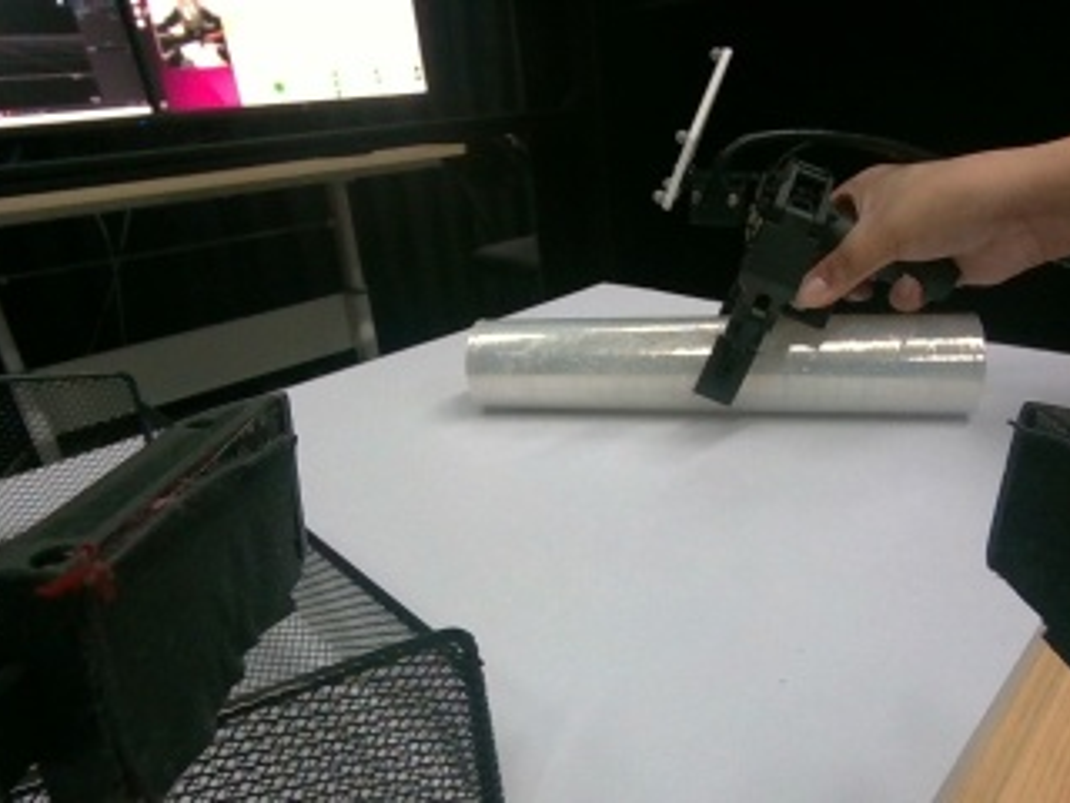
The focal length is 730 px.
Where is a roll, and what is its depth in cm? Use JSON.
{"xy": [881, 363], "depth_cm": 41.7}
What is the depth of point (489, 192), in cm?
191.5
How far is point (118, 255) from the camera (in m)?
1.515
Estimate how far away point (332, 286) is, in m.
1.805
